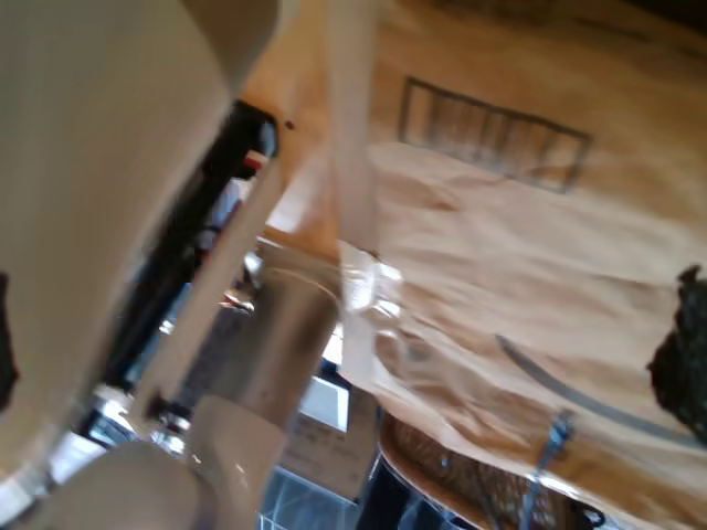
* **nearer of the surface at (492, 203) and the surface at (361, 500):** the surface at (492, 203)
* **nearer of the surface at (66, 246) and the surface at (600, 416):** the surface at (66, 246)
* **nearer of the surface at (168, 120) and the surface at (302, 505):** the surface at (168, 120)
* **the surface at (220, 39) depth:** 209 millimeters
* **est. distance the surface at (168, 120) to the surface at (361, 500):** 2642 millimeters
